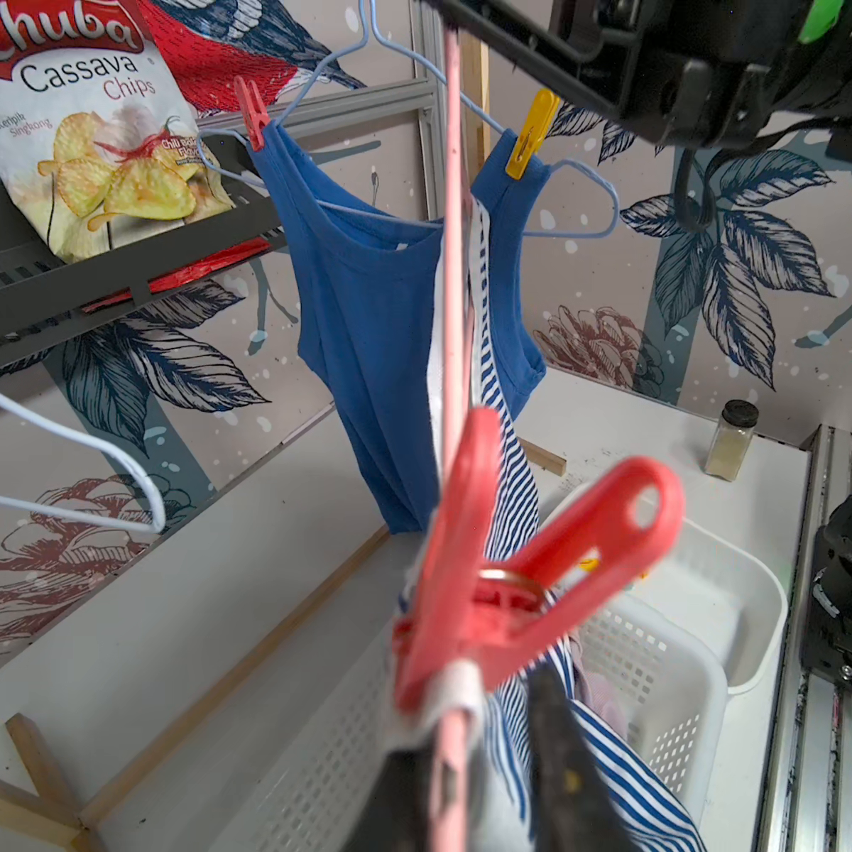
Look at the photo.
Up or down from the gripper's aim in the wrist cam: how far to the yellow clothespin at pixel (537, 126), in cm? Format: JSON Positive means up.
Answer:
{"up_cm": 10.6}
how far left-right is the white basket at pixel (660, 667) relative to the hand
Measure in cm. Format: JSON Count right as positive.
Answer:
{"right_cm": 16.3}
In the photo, does the yellow clothespin at pixel (537, 126) appear to the left of the hand? Format: JSON
Answer:
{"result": false}
Along the approach direction, how far must the gripper still advance to reach the yellow clothespin at pixel (537, 126), in cm? Format: JSON
Answer:
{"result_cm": 30.8}
